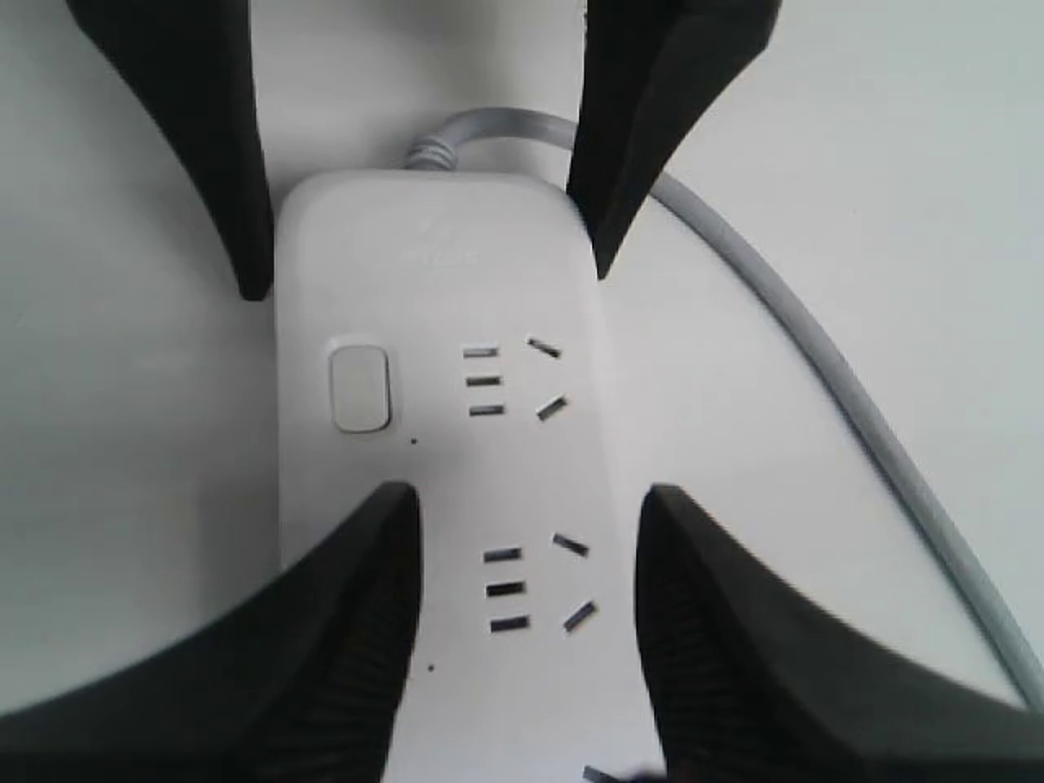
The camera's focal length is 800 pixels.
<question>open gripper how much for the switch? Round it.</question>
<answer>About 1 cm</answer>
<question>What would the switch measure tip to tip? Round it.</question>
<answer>About 2 cm</answer>
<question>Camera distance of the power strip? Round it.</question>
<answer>About 17 cm</answer>
